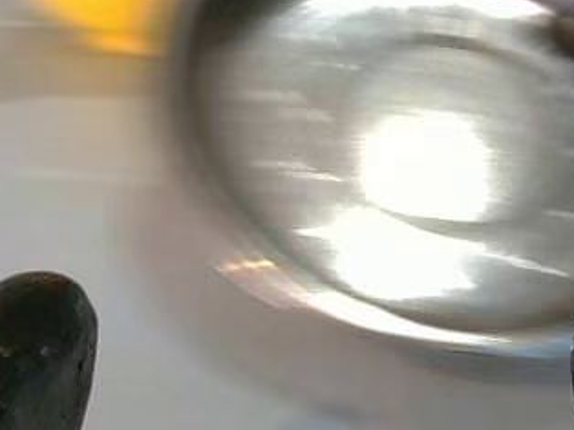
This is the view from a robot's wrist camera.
1. Do you think pixel x=46, y=204 or pixel x=320, y=315 is closer to the camera?
Pixel x=320, y=315
2. Estimate the distance between the camera and pixel x=421, y=204.
About 20.1cm
3. What's the camera's distance to pixel x=52, y=414?
About 8.1cm
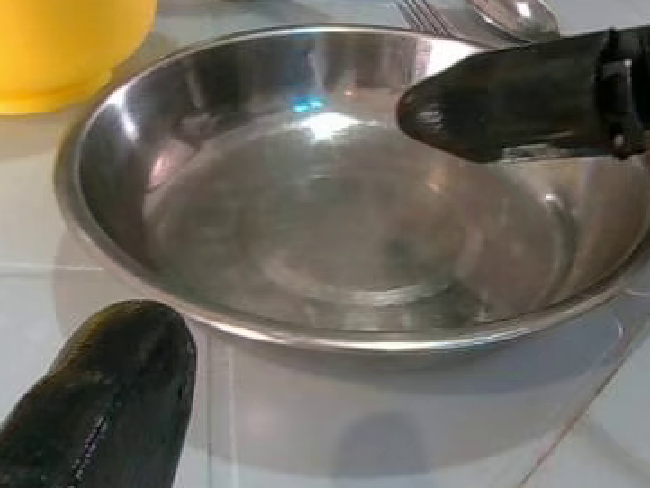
4. Do you think pixel x=429, y=368 or pixel x=107, y=177 is closer to the camera?
Pixel x=429, y=368
5. Estimate the distance between the camera and pixel x=13, y=4.
About 23.3cm
6. What's the camera's distance to pixel x=373, y=170?
About 24.1cm
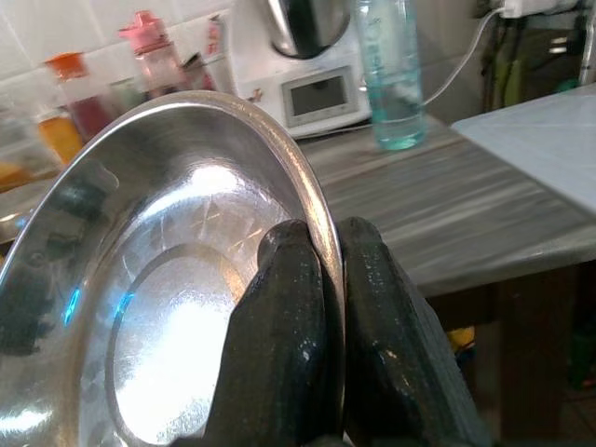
7. Do you think pixel x=252, y=47 or pixel x=187, y=57 is closer to the camera?
Pixel x=252, y=47
8. Estimate the distance between the camera and pixel x=78, y=233.
About 17.1cm
9. What's the camera's distance to pixel x=92, y=356?
About 16.5cm
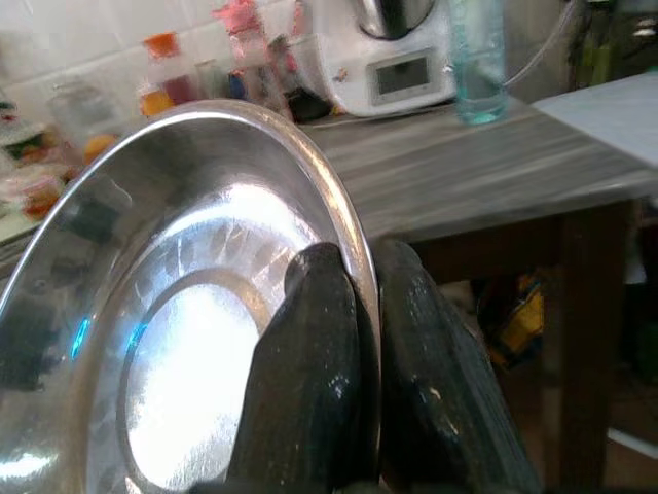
10. Do you think pixel x=605, y=232 or pixel x=34, y=393 is closer to the camera?
Pixel x=34, y=393
11. Estimate the distance between the camera and pixel x=506, y=325.
About 88.7cm
12. What's the camera's distance to pixel x=384, y=41?
About 68.1cm
